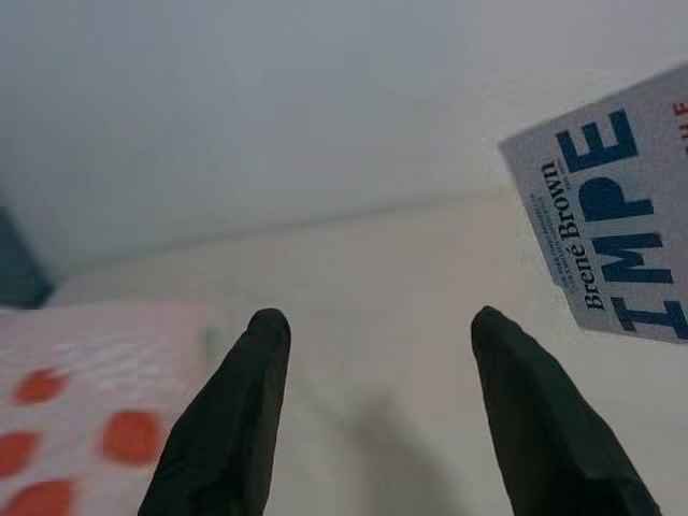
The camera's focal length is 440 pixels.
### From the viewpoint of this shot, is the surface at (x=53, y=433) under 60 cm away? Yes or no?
Yes.

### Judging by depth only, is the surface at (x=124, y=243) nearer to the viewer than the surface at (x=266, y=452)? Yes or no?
No.

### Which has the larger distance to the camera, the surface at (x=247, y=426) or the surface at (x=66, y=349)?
The surface at (x=66, y=349), it's more distant.

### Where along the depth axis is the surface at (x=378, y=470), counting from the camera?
Around 46.9 cm.

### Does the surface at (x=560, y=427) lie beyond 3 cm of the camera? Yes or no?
Yes.

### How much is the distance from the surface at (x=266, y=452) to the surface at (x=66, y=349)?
Looks like 50.2 cm.

